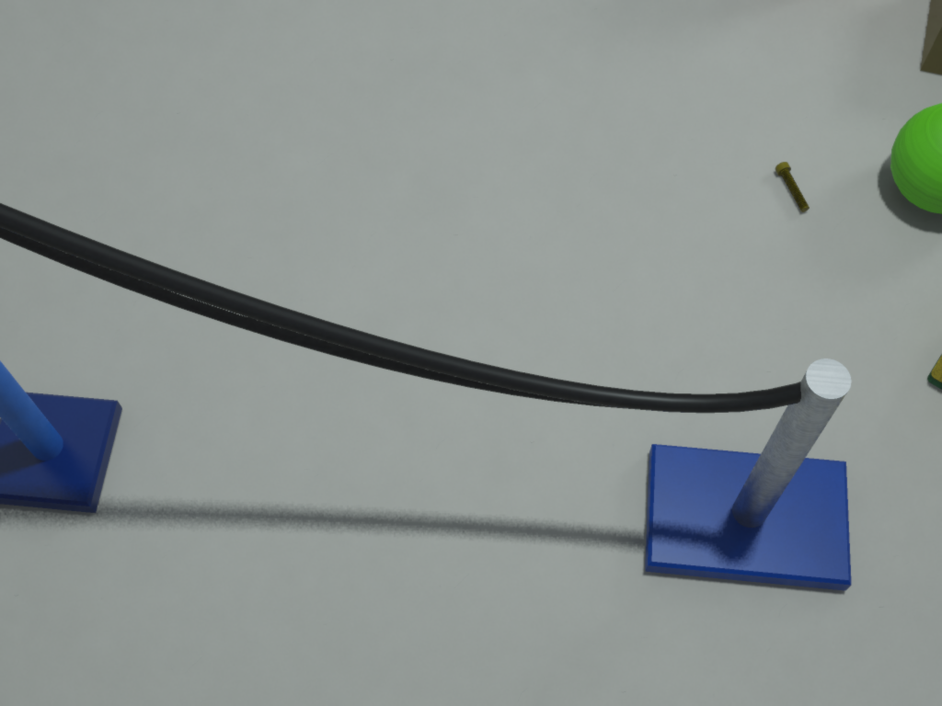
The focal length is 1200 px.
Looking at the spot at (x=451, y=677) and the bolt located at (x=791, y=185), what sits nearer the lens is the spot at (x=451, y=677).
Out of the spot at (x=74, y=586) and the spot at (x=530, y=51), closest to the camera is the spot at (x=74, y=586).
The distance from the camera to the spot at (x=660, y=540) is 66.3 cm.
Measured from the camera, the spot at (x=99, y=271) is 49.6 cm away.
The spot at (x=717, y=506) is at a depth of 67.1 cm.
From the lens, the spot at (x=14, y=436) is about 69.4 cm away.
